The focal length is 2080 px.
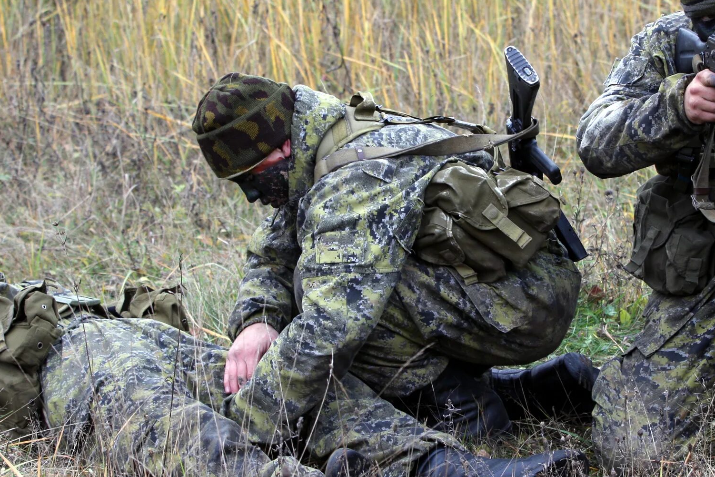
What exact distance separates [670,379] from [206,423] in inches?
62.0

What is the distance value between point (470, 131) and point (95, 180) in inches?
183

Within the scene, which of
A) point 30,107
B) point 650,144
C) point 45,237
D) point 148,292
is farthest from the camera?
point 30,107

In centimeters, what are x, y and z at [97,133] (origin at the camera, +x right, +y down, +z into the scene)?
(-156, -63, 1248)

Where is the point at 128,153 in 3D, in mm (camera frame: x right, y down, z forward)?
(-1324, -493, 12048)

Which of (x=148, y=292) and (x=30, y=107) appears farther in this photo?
(x=30, y=107)

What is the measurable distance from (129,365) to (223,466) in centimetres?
95

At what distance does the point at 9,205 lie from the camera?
38.6 feet

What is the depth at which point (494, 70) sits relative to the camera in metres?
12.3

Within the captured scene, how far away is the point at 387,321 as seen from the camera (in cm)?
700

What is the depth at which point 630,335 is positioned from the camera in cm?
863

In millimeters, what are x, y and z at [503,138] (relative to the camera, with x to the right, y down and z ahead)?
(491, -336, 6984)

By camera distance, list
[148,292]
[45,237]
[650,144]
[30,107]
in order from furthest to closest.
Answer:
[30,107]
[45,237]
[148,292]
[650,144]

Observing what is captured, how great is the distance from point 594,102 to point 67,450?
83.0 inches

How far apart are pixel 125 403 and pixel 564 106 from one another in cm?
580

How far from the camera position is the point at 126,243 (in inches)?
417

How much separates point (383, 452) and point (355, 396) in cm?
37

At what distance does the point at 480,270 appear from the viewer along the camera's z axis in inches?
274

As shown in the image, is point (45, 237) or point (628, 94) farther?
point (45, 237)

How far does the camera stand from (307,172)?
679 cm

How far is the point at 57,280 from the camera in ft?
33.0

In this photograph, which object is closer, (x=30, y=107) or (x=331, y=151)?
(x=331, y=151)

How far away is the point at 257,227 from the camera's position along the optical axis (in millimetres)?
10994
